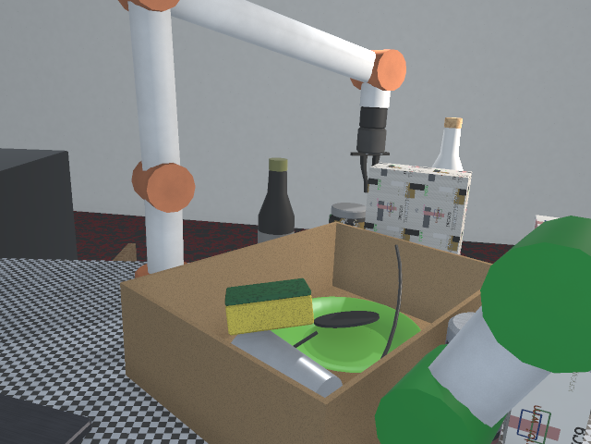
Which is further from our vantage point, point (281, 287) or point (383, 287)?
point (383, 287)

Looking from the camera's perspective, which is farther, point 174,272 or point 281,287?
point 174,272

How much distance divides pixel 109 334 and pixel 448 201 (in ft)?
1.752

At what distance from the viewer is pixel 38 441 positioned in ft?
1.456

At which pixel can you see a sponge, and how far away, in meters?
[268,306], 0.505 meters

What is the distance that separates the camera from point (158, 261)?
2.518 feet

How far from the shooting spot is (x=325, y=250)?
81.0 cm

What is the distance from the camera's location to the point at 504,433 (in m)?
0.479

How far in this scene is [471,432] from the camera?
0.989ft

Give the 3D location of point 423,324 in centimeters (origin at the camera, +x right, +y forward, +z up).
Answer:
(19.5, 72.2, -15.6)

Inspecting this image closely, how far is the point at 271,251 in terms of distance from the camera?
709 millimetres

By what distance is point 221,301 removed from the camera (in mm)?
653

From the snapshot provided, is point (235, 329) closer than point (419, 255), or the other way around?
point (235, 329)

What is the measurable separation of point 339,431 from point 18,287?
0.657 metres

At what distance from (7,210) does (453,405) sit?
4.444 feet

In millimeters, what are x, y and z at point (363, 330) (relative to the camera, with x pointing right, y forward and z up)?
(98, 686, -157)

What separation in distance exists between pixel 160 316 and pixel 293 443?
0.633ft

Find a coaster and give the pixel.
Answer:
(346, 319)

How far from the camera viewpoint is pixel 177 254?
779mm
